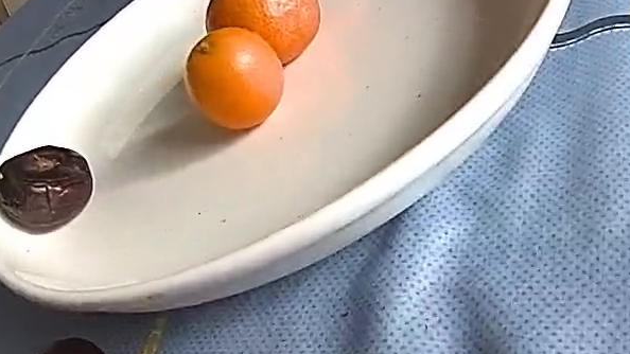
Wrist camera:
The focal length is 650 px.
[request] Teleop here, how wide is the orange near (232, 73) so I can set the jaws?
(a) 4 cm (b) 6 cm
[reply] a
